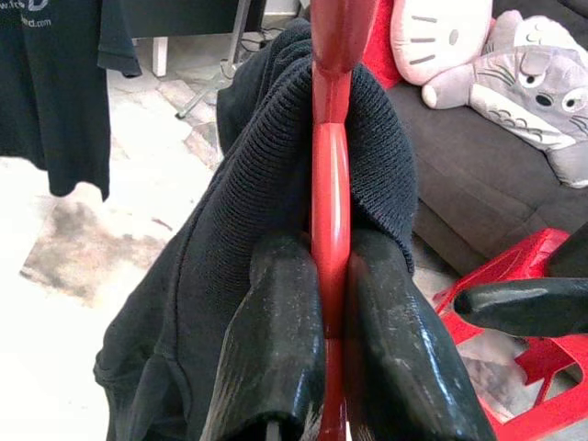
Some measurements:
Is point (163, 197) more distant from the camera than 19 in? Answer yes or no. Yes.
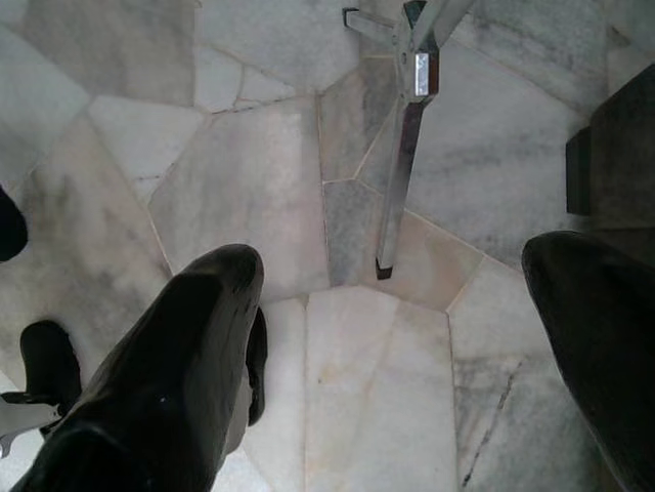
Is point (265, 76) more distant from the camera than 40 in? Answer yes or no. No.
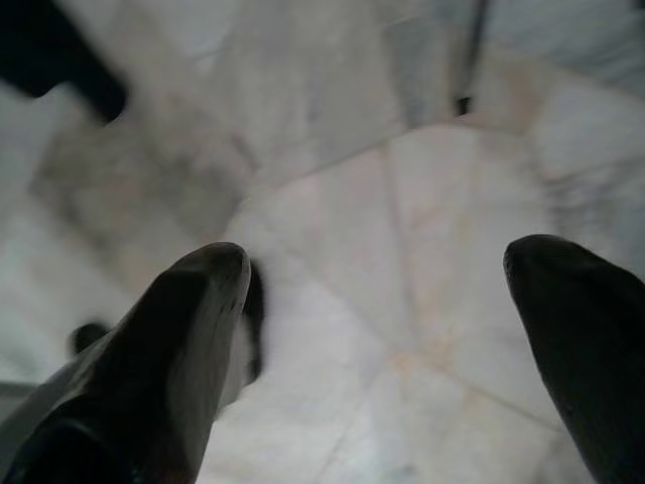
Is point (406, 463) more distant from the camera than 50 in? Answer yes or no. No.
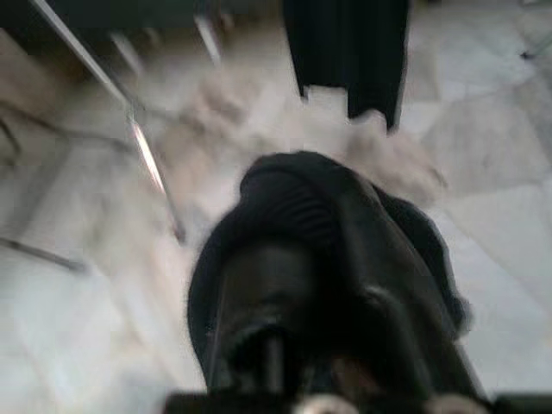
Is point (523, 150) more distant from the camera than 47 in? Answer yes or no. No.
